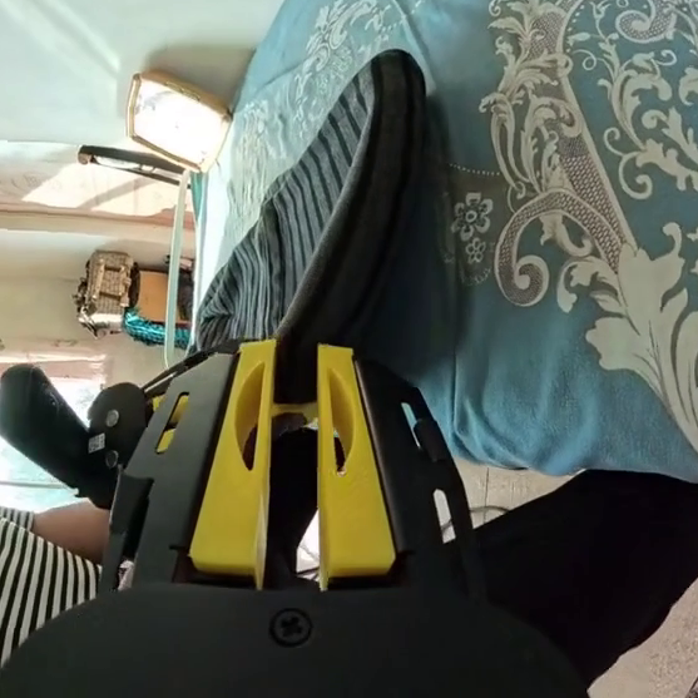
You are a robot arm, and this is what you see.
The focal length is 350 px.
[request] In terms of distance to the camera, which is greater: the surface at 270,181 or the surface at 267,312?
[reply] surface at 270,181
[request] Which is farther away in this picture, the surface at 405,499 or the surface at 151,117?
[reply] surface at 151,117
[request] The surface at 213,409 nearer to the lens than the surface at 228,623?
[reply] no
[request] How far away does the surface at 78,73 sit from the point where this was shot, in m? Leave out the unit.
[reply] 0.586
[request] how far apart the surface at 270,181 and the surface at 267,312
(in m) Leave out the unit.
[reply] 0.250
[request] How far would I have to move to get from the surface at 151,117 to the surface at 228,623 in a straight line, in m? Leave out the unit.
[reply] 1.170
